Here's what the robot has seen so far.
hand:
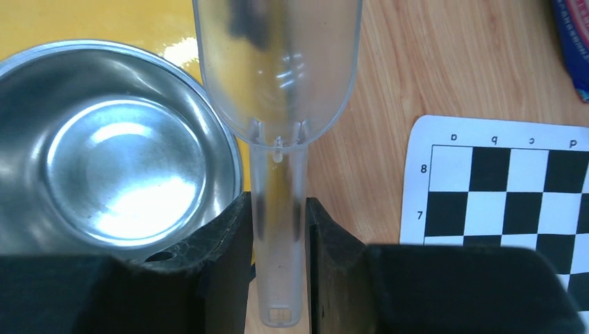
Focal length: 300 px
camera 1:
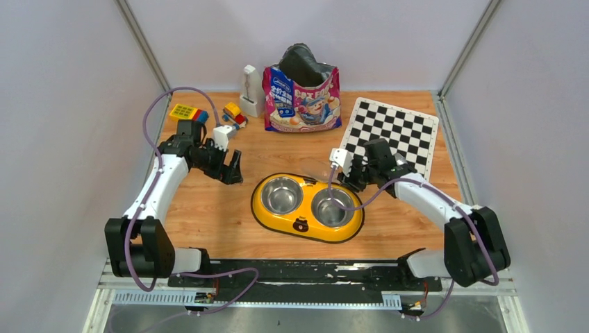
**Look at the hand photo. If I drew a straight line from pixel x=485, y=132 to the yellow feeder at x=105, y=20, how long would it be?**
roughly 10.6 in

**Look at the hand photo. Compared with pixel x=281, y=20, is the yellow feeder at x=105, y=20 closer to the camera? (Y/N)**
N

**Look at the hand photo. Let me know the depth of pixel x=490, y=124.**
roughly 9.4 in

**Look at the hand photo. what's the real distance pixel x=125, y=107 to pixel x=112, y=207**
roughly 2.6 in

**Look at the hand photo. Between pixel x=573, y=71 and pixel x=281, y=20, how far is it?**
roughly 10.6 in

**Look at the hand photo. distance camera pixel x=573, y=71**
roughly 9.5 in

